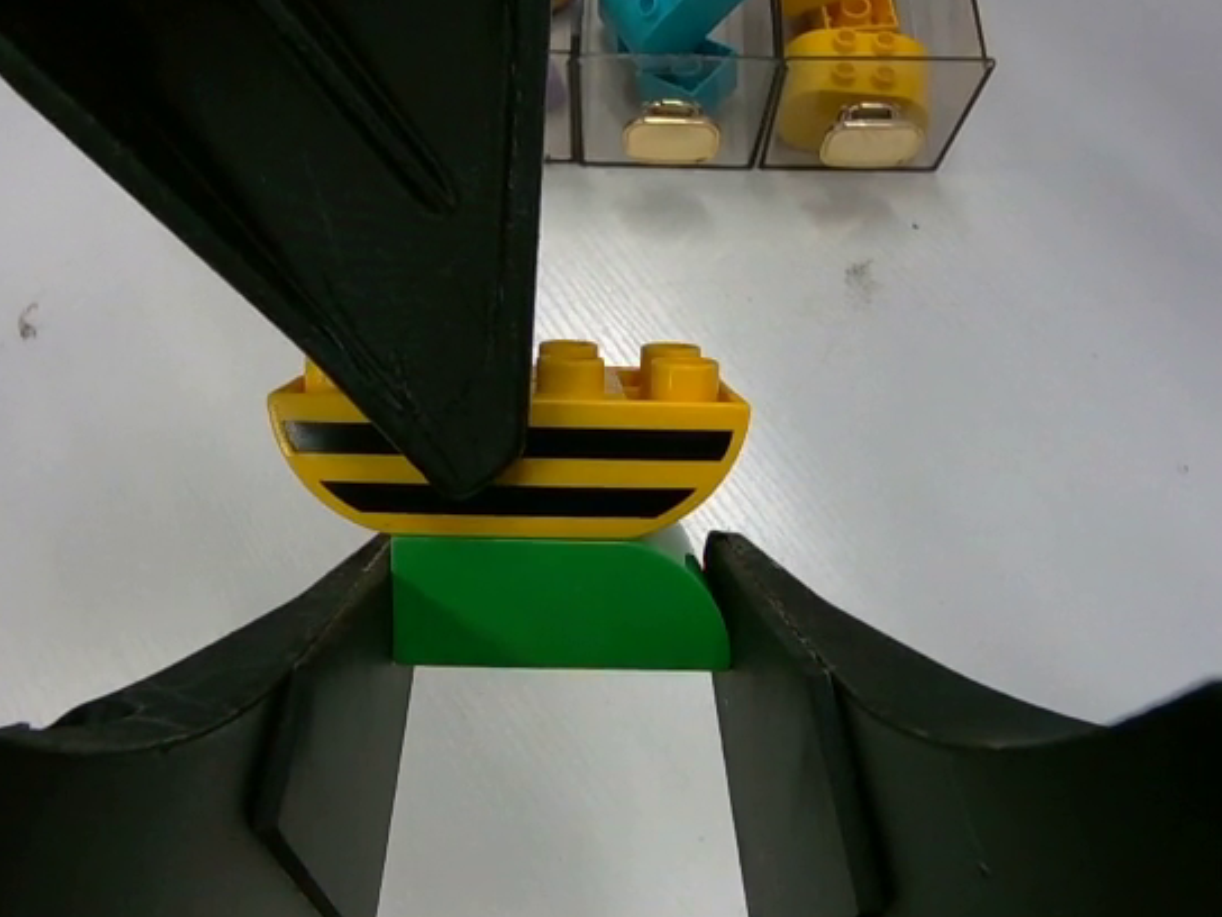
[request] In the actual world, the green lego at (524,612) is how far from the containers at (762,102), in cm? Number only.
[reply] 29.1
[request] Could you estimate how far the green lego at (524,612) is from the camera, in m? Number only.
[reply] 0.124
